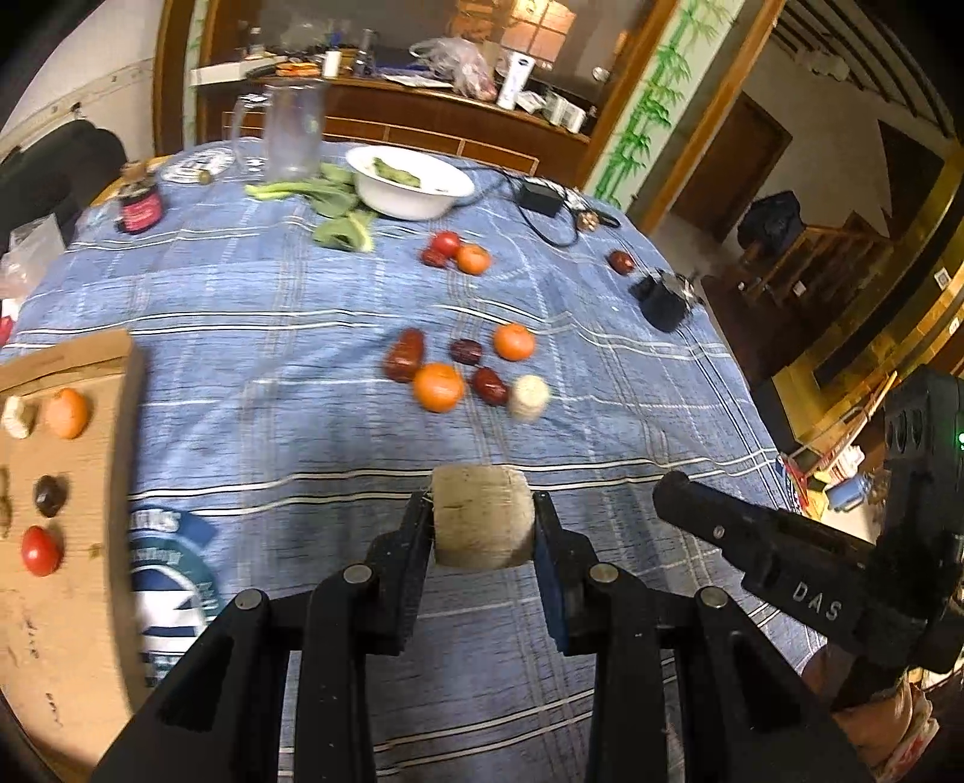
If the orange at pixel [437, 387] stays put, does the white bowl at pixel [443, 183] need a nudge closer to the camera or farther from the camera to meet it?
Options: farther | closer
closer

Depth relative to the camera, the orange at pixel [437, 387] vs the red tomato at pixel [446, 243]: closer or farther?
Options: closer | farther
closer

Which way in the image, up or down, should the robot move the white bowl at pixel [443, 183] to put it at the small dark round fruit at pixel [467, 352]?
Options: up | down
down

Up or down in the image: which way must the red tomato at pixel [446, 243] move to reach the orange at pixel [437, 387]?
Options: up | down
down

Robot gripper fingers open to 20 millimetres: is the orange at pixel [437, 387] narrow enough to fit between them?
Options: No | Yes
No

